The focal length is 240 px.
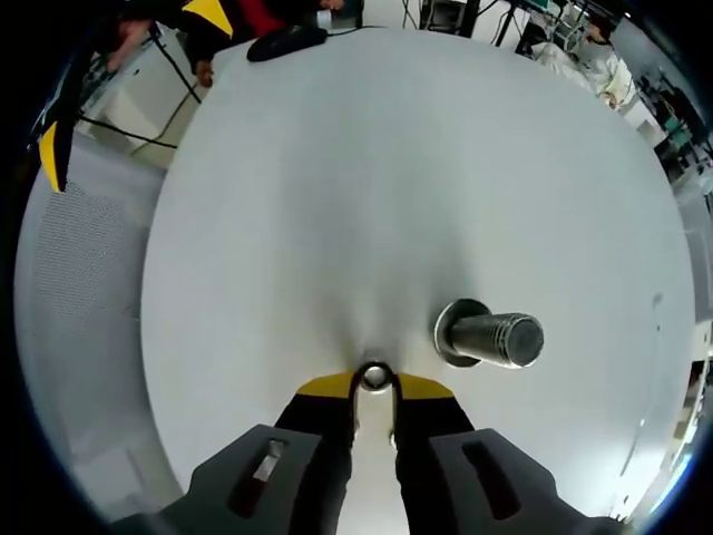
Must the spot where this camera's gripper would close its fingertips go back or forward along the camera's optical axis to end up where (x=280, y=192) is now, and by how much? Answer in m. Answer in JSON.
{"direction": "forward", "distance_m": 0.020}

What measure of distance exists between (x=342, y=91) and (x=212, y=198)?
0.475ft

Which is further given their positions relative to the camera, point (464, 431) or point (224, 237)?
point (224, 237)

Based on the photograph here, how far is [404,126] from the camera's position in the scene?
15.7 cm

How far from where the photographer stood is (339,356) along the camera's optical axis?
12.4cm

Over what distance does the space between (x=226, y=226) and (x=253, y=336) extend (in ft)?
0.251

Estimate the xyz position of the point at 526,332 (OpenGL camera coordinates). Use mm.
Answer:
(52, -19, -62)

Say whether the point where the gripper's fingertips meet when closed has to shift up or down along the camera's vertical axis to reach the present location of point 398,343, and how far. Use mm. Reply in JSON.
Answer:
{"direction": "up", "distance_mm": 23}

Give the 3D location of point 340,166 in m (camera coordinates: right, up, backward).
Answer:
(-0.017, 0.072, -0.149)

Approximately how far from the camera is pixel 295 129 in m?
0.158

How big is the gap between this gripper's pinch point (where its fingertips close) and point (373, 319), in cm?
3.6

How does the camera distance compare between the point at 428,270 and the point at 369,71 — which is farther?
the point at 369,71

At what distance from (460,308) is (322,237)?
0.287 feet

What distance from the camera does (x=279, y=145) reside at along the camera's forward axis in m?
0.155

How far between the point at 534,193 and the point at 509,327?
5.67 inches

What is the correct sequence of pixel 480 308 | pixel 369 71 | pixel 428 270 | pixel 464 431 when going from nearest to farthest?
pixel 464 431
pixel 480 308
pixel 428 270
pixel 369 71

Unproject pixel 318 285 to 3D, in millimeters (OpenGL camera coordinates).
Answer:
(-26, -8, -132)

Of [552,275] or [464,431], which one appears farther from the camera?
[552,275]

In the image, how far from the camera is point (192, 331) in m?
0.127

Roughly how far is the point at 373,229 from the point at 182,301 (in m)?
0.143

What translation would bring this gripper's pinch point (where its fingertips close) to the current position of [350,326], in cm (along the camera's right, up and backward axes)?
(-1.2, 3.2, -0.2)

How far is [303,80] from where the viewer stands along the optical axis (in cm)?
17.4

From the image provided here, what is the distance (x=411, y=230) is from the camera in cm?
13.9

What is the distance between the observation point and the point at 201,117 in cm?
17.1

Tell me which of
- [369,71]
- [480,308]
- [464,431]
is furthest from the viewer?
[369,71]

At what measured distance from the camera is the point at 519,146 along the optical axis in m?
0.156

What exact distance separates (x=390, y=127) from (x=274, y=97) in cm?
12.1
